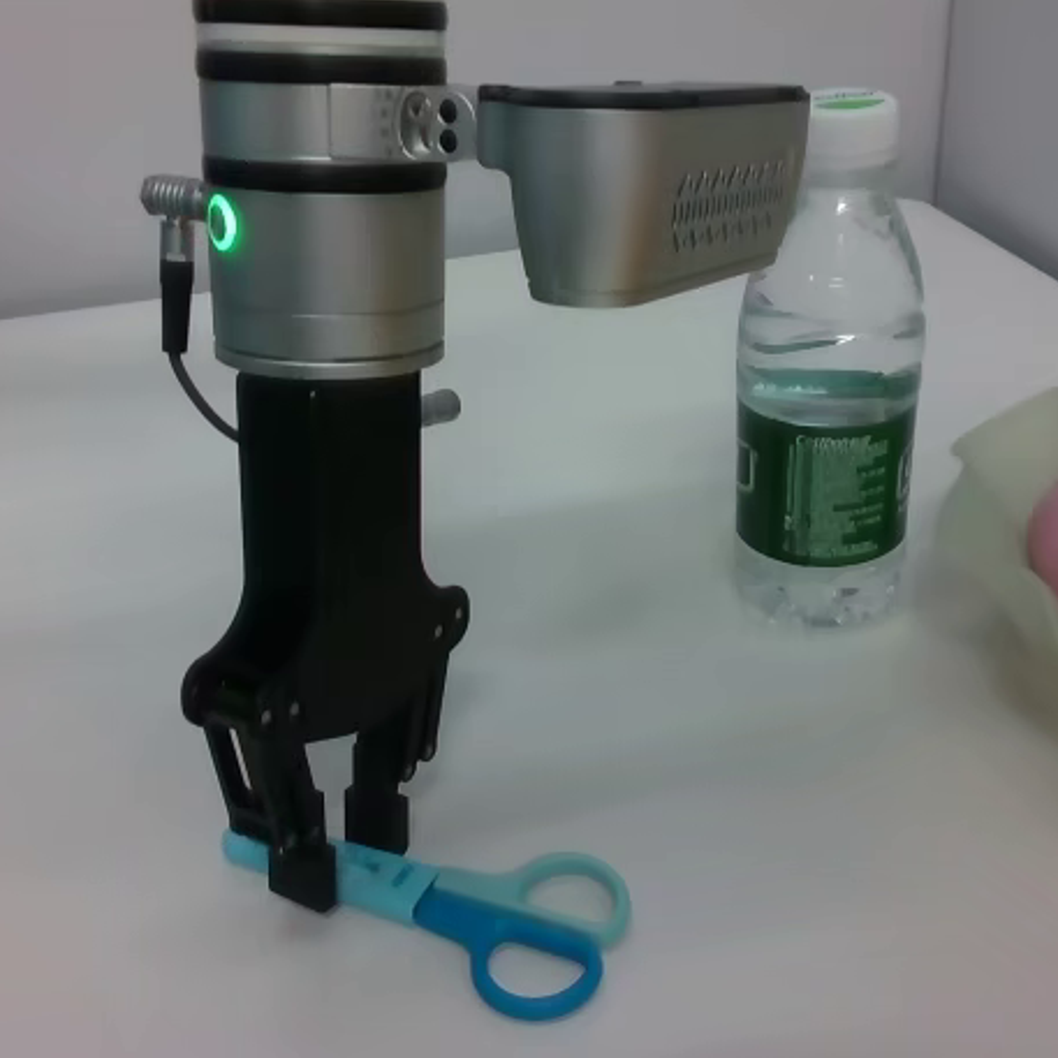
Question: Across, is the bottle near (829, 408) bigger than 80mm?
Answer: No

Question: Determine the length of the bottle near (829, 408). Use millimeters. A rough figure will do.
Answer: 180mm

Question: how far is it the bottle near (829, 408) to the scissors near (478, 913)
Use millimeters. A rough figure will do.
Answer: 194mm

